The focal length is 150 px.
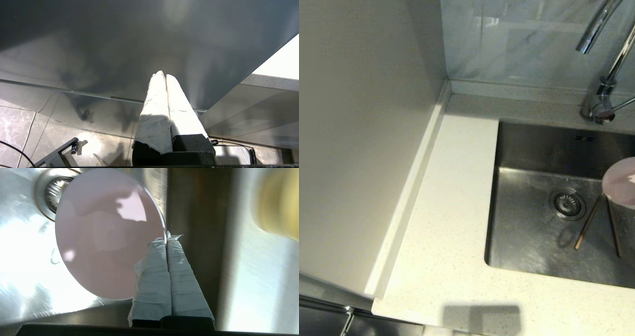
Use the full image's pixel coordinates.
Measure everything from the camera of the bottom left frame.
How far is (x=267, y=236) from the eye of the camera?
269 mm

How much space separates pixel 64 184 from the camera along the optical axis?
1.057 feet

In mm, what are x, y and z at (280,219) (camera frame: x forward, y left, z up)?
(226, -197, 50)

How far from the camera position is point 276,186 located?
0.21 metres

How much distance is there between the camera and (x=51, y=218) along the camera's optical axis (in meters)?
0.33

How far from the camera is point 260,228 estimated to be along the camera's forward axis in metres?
0.26

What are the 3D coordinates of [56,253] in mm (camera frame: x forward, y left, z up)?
(351, 221, -2)

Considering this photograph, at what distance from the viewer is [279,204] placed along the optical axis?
0.22 m

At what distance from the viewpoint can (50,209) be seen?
32.4 centimetres

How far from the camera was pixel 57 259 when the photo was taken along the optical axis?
0.35 meters

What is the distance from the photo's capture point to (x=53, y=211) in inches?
12.89
